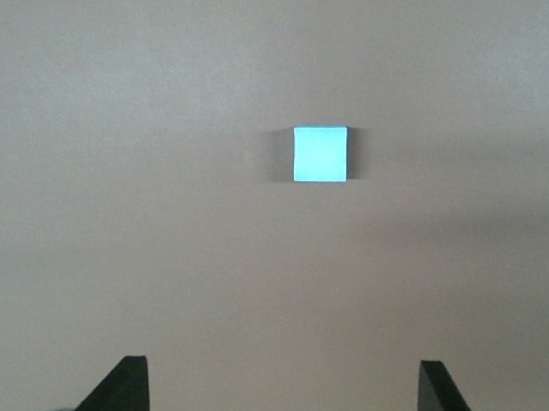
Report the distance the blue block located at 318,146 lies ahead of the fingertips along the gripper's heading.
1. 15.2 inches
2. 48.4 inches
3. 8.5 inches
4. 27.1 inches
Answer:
1
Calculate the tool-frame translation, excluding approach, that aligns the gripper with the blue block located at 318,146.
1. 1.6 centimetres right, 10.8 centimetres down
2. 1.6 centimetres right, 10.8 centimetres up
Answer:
2
